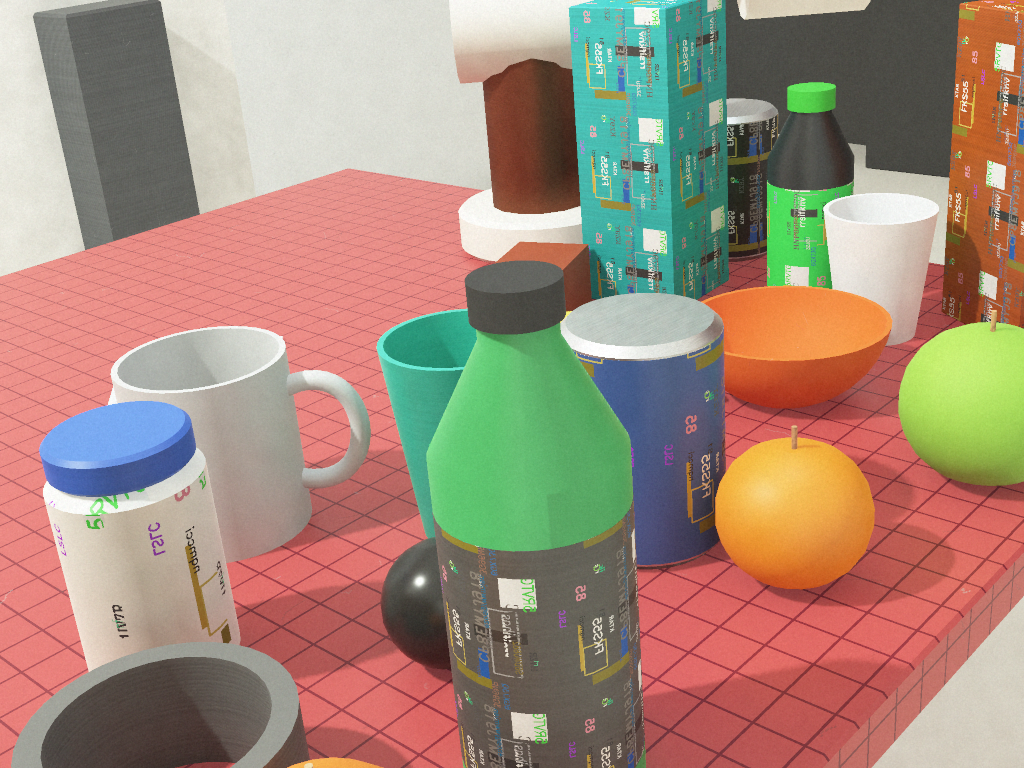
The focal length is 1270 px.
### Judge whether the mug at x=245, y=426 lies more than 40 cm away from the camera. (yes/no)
yes

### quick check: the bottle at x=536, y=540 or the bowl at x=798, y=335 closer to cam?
the bottle

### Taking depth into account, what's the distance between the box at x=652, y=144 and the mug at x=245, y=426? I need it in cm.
about 36.8 cm

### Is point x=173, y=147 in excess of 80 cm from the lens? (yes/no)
yes

